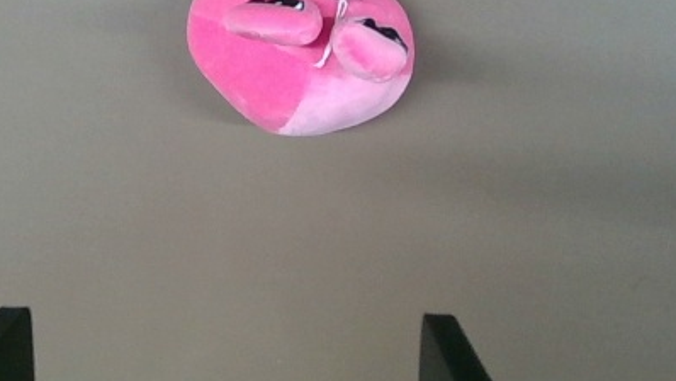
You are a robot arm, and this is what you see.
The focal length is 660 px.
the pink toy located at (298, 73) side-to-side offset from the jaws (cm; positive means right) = +3.1
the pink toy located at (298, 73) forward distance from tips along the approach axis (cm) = 31.7
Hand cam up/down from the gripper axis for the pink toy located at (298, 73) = up
